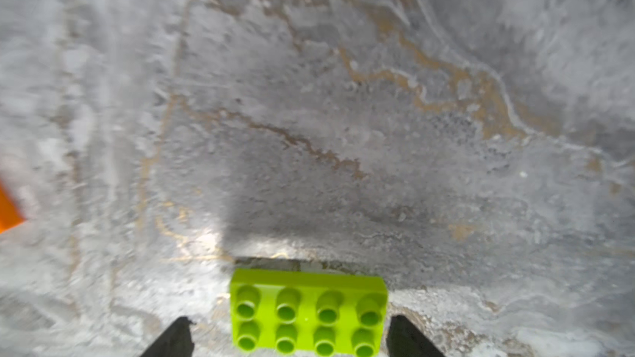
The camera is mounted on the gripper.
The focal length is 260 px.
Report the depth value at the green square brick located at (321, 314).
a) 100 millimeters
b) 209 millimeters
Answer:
a
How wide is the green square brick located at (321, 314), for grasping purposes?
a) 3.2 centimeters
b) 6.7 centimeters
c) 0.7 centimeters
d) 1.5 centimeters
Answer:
a
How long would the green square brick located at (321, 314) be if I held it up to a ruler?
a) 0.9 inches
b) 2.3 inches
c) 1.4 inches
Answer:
b
